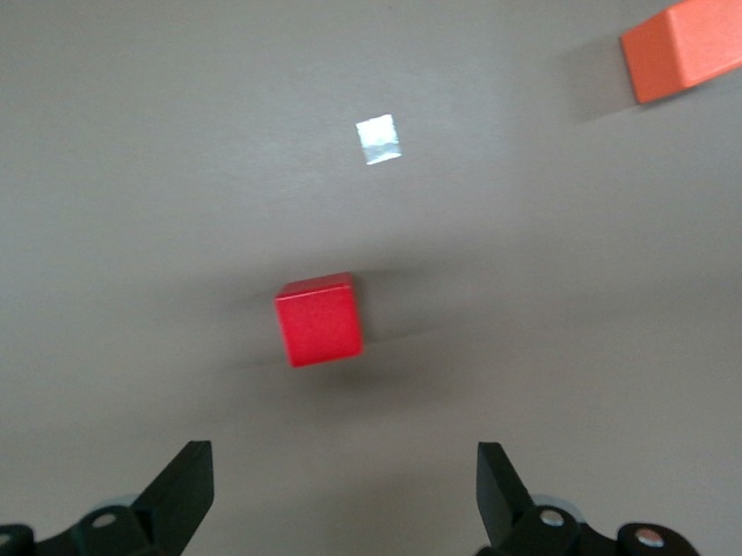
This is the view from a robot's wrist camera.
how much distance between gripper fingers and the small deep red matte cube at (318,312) 13.4 cm
